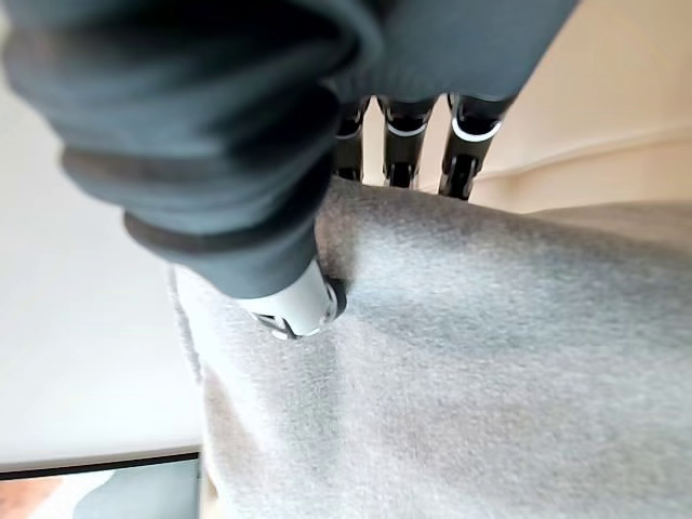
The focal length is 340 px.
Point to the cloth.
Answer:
[465,345]

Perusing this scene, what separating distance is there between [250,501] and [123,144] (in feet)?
0.41

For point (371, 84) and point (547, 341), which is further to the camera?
point (547, 341)

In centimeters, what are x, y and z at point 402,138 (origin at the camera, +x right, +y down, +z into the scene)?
(2.9, -5.5, 13.7)

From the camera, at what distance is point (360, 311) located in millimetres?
122

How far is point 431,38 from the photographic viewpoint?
0.06 metres

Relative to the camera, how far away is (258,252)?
65 millimetres

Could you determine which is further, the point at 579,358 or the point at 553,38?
the point at 579,358

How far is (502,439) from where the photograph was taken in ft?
0.38

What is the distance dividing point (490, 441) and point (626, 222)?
0.09 meters

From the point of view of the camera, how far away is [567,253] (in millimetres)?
116

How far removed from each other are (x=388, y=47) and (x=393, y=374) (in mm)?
96

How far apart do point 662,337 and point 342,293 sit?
10.6cm

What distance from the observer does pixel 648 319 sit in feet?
0.37

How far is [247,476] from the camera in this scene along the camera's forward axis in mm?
125

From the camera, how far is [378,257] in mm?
118

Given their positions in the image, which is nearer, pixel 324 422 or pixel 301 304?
pixel 301 304

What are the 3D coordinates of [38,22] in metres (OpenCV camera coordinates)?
(-0.033, -0.029, 0.038)
